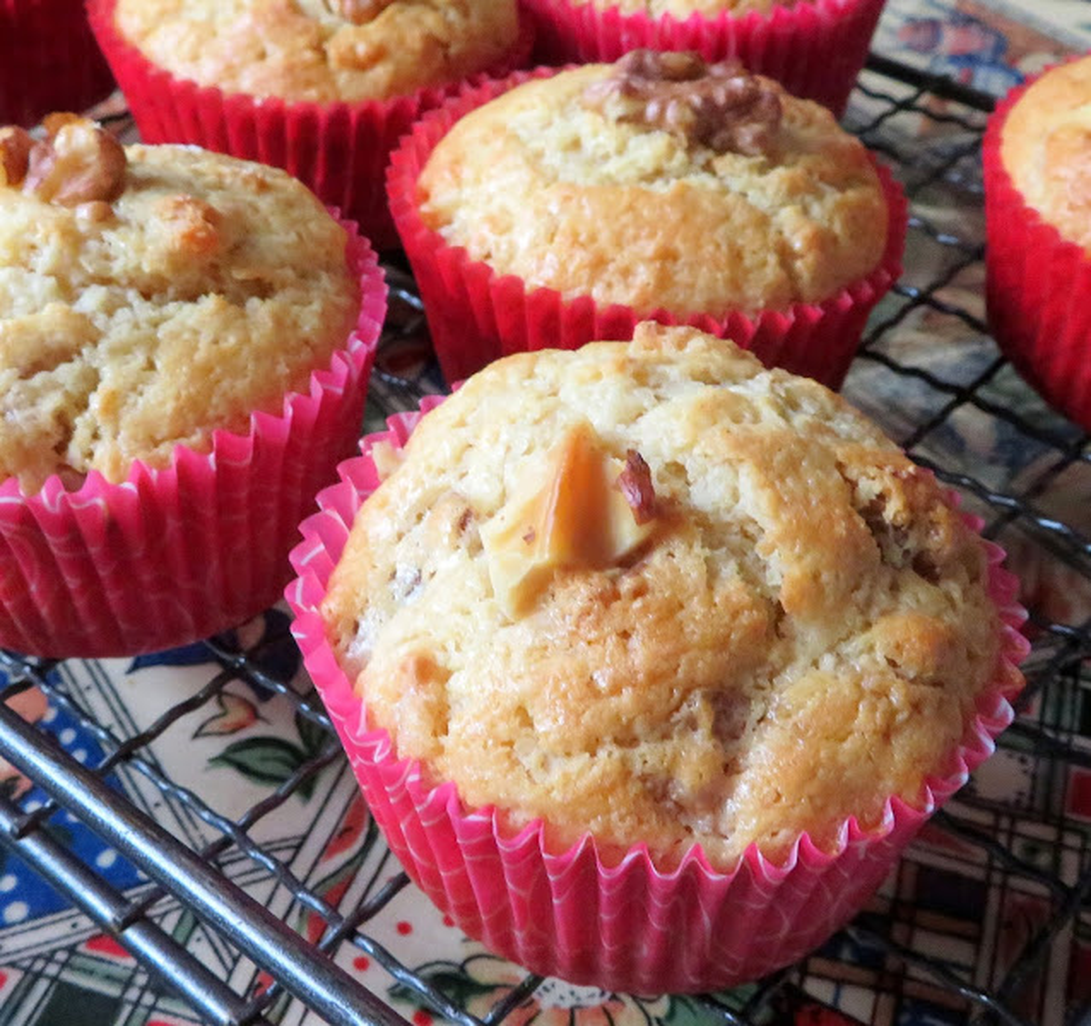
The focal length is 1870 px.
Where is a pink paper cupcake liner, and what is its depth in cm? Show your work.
Location: (589, 888)
Edge pixels: (342, 739), (861, 903)
Apparent size = sqrt((861 - 342)^2 + (903 - 739)^2) = 544 px
Actual size ≈ 5.2 cm
Depth = focal length * actual size / apparent size = 1870 * 5.2 / 544 = 17.9 cm
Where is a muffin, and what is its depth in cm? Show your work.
Location: (654, 657)
Edge pixels: (289, 590), (1008, 719)
Apparent size = sqrt((1008 - 289)^2 + (719 - 590)^2) = 730 px
Actual size ≈ 7.0 cm
Depth = focal length * actual size / apparent size = 1870 * 7.0 / 730 = 17.9 cm
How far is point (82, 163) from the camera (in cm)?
21.4
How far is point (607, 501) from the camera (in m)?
0.178
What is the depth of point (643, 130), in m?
0.237
